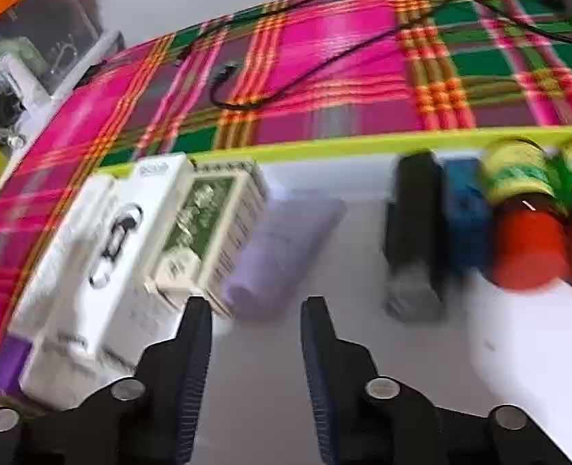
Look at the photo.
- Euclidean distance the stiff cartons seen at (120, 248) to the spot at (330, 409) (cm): 12.3
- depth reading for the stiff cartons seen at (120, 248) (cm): 16.9
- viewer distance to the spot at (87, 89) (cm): 43.8
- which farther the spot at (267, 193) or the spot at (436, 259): spot at (267, 193)
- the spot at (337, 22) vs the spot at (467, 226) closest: spot at (467, 226)
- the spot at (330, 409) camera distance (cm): 7.8
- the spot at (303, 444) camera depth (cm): 14.0
